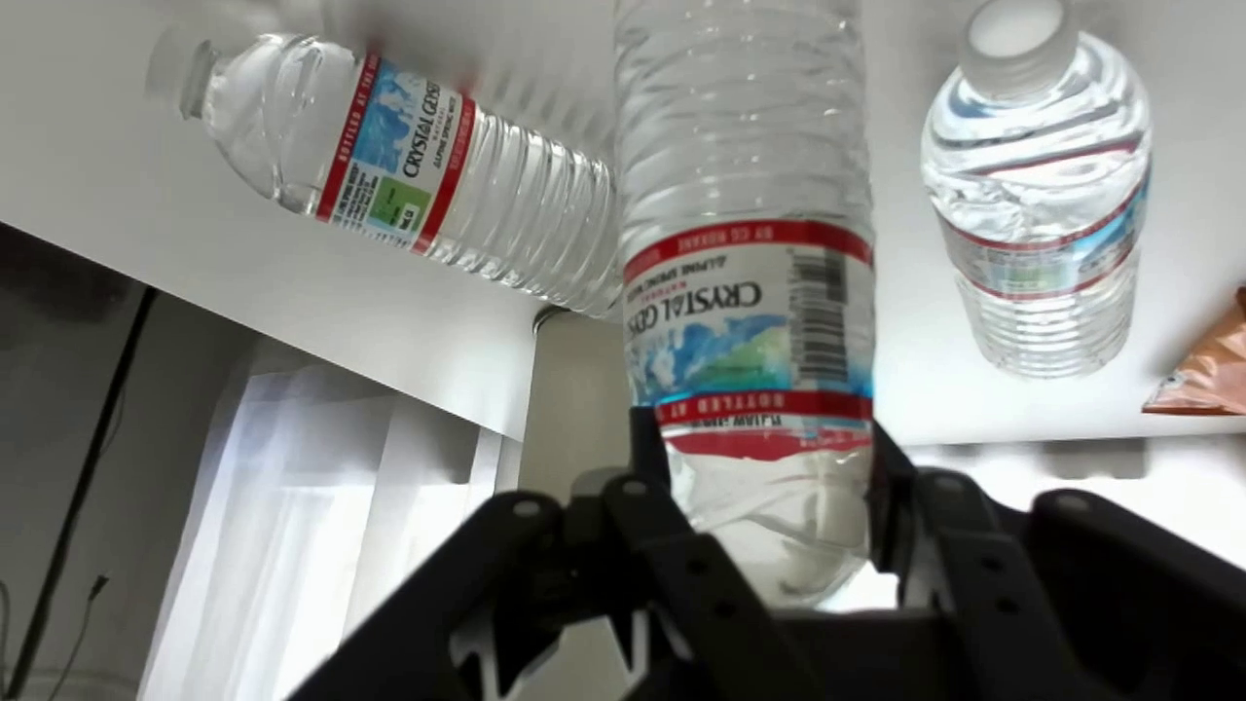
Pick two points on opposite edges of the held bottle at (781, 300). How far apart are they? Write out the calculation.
Actual size ≈ 5.9 cm
Edges: (622, 306), (873, 297)
Size in the image = √((873 - 622)² + (306 - 297)²) = 251 px
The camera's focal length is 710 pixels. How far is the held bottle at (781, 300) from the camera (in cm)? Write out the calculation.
Depth = focal length × actual size / size in the image = 710 × 5.9 / 251 = 16.7 cm
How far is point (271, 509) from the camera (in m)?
1.41
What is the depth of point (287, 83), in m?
0.23
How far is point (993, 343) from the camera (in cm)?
30.1
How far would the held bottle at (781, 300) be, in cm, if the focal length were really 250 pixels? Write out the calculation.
Depth = focal length × actual size / size in the image = 250 × 5.9 / 251 = 5.9 cm
